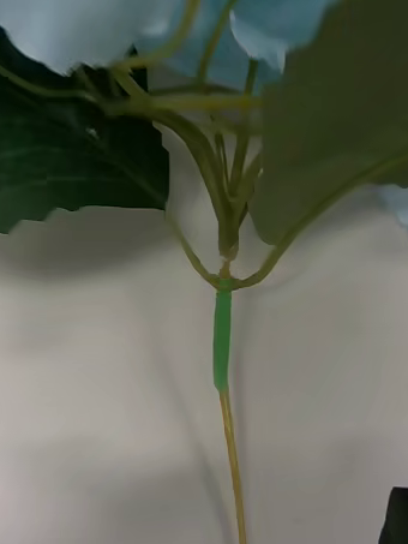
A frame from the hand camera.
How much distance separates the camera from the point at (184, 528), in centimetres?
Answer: About 16.7 centimetres.
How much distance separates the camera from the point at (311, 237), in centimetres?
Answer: About 14.3 centimetres.
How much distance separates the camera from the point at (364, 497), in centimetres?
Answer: About 17.4 centimetres.
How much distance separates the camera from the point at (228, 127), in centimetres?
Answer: About 12.7 centimetres.
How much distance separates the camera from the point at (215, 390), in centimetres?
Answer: About 15.3 centimetres.
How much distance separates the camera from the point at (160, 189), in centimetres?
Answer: About 13.0 centimetres.
